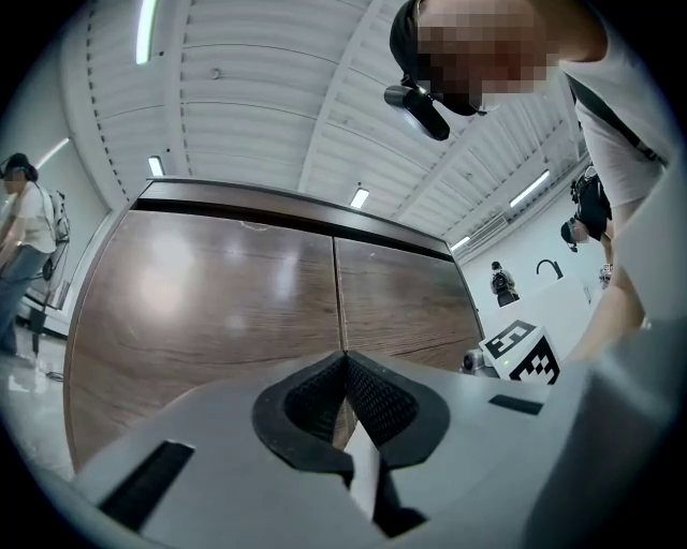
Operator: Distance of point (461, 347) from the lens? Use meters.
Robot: 0.28 meters
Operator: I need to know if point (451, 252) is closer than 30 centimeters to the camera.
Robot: no
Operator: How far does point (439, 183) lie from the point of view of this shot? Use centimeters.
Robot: 260 centimeters
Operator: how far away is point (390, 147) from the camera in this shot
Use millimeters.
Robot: 2015 millimeters
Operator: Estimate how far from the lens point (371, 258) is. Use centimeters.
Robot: 30 centimeters
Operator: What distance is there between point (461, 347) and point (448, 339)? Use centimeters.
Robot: 5 centimeters
